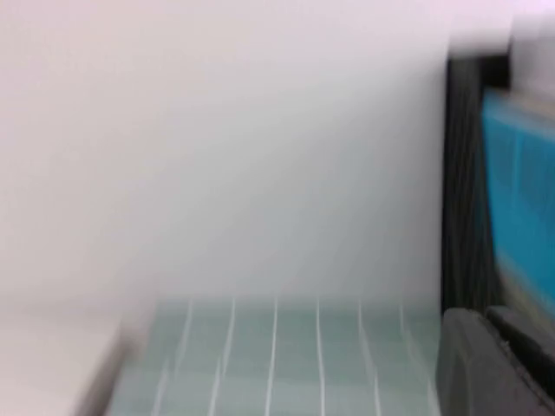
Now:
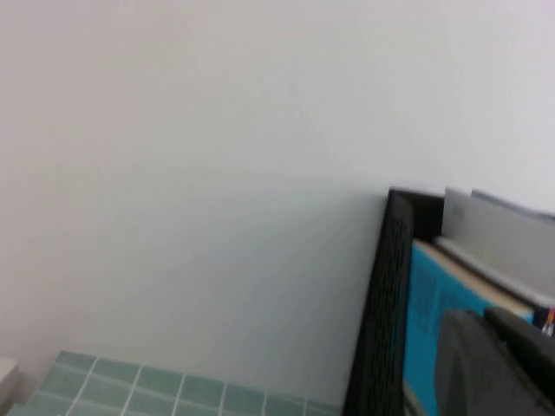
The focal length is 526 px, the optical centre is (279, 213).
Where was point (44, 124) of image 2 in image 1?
[86, 106]
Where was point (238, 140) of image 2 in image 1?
[273, 75]
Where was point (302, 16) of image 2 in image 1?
out of view
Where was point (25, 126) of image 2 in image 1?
[69, 112]
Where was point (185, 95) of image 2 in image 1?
[209, 43]
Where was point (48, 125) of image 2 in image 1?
[89, 106]
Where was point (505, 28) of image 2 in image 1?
out of view
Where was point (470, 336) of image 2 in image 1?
on the gripper
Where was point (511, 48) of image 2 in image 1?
out of view
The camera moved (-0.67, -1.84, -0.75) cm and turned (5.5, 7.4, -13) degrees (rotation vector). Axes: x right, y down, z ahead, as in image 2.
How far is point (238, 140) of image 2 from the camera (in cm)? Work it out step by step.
Match in image 1: (273, 75)
Lens distortion: small
Without the rotation = (273, 75) rotated by (-5.5, -7.4, 13) degrees = (231, 121)
Parallax in y = 121 − 140 = -19 px
Pixels from centre = 121 − 213 = -92 px
Depth = (focal length × move down − pixels from centre × move ahead) / parallax = (526 × (-1.84) − (-92) × (-0.75)) / (-19) = (-967.84 − 69) / (-19) = -1036.84 / (-19) = 54.6 cm
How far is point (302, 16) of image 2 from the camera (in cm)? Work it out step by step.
Match in image 1: out of view, so can't triangulate
Estimated depth ≈ 53.9 cm
